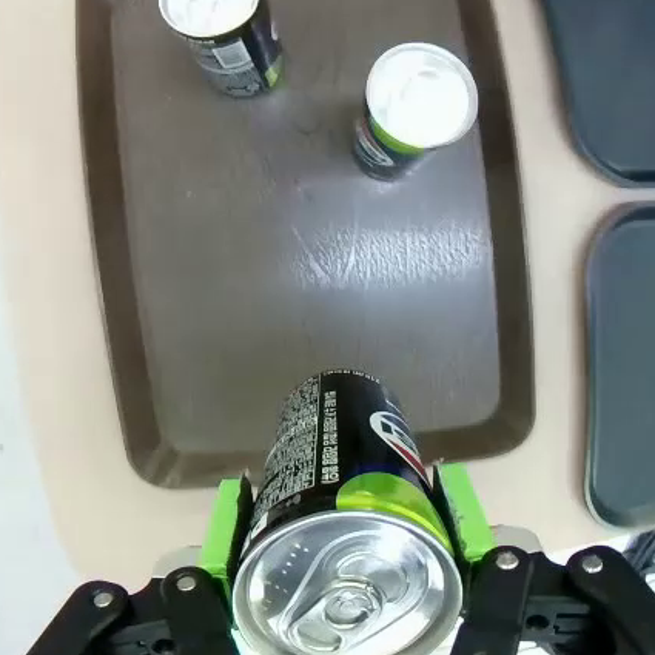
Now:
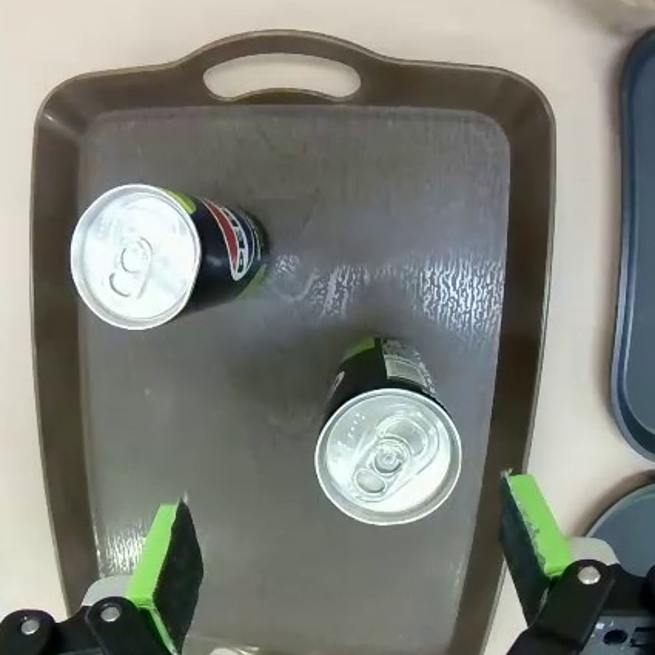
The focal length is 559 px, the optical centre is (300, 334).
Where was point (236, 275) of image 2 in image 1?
[273, 34]
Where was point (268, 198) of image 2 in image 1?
[276, 21]
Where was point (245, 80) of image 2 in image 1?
out of view
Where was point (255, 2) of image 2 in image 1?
out of view
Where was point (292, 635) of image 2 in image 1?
hidden
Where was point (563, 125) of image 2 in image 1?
out of view
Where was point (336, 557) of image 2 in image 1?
[378, 317]
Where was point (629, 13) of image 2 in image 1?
out of view
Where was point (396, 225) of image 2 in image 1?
[377, 28]
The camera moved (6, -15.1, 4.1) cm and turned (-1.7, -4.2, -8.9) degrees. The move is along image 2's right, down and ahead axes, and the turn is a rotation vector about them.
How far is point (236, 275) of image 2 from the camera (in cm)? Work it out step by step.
Same point in image 1: (273, 34)
Lens distortion: too large to triangulate
Depth: about 23.7 cm
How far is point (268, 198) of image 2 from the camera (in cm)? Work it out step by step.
Same point in image 1: (276, 21)
Lens distortion: too large to triangulate
Depth: about 29.8 cm
